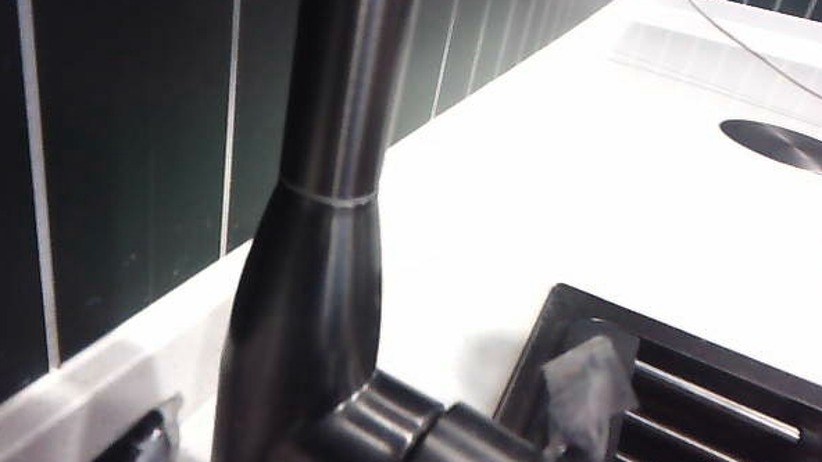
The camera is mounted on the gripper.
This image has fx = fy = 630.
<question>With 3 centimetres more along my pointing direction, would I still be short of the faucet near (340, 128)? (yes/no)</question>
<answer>yes</answer>
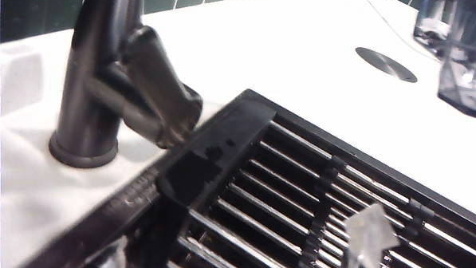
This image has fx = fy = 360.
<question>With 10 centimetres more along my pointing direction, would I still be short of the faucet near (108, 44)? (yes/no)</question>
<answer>yes</answer>
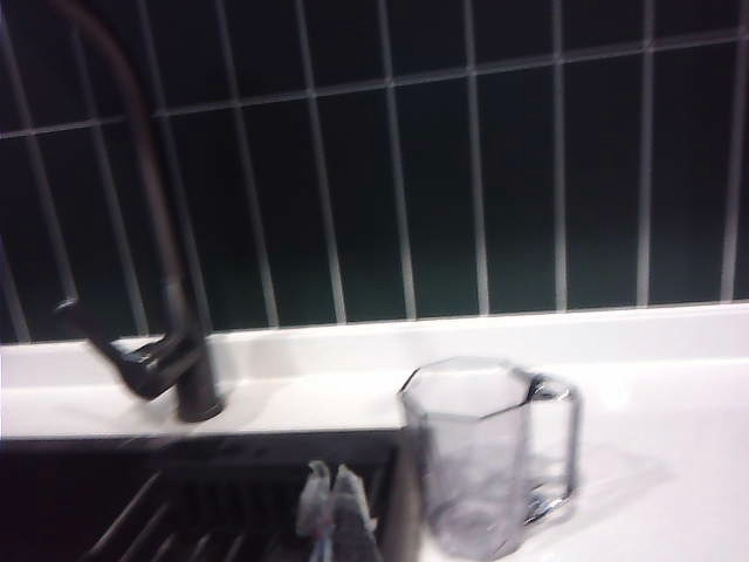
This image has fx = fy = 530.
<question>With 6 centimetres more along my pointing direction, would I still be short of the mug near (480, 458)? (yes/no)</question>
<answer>yes</answer>
